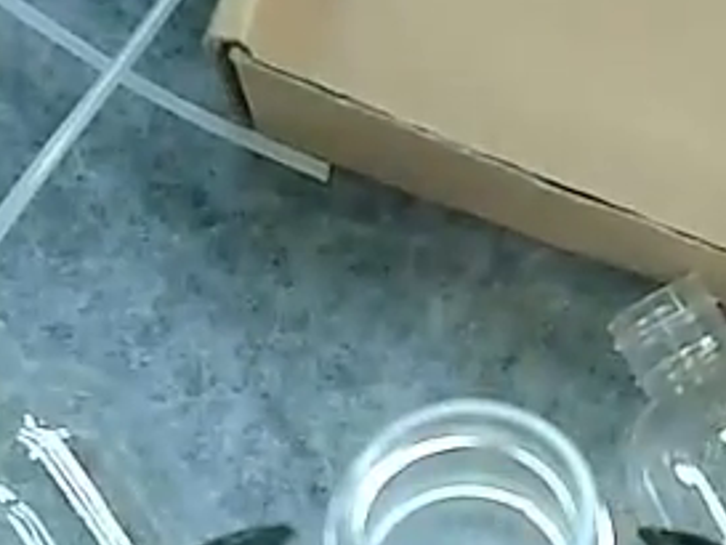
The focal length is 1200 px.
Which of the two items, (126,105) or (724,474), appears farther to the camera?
(126,105)

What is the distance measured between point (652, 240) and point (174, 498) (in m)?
0.10

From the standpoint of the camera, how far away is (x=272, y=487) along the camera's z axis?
0.22 m

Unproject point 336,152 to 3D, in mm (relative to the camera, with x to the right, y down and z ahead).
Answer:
(-5, -21, 219)

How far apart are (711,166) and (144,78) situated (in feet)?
0.36

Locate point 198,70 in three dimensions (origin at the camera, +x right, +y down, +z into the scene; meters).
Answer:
(-0.031, -0.038, 0.234)

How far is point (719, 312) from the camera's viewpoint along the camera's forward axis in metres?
0.20

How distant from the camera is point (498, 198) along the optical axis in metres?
0.20

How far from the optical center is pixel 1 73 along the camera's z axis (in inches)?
9.26

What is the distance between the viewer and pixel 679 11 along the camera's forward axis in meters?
0.23

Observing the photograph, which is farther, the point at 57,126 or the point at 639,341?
the point at 57,126

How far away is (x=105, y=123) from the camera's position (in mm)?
233

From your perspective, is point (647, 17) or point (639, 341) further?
point (647, 17)

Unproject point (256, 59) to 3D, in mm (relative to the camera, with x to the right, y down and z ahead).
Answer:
(-16, -33, 191)

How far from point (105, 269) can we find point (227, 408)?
3.4cm

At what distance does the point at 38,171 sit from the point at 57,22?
29 millimetres

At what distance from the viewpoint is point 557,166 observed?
0.741 ft

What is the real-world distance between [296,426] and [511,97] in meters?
0.07

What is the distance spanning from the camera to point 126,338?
0.22 m

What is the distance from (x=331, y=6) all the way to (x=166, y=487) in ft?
0.31

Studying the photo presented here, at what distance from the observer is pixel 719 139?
22.6 centimetres
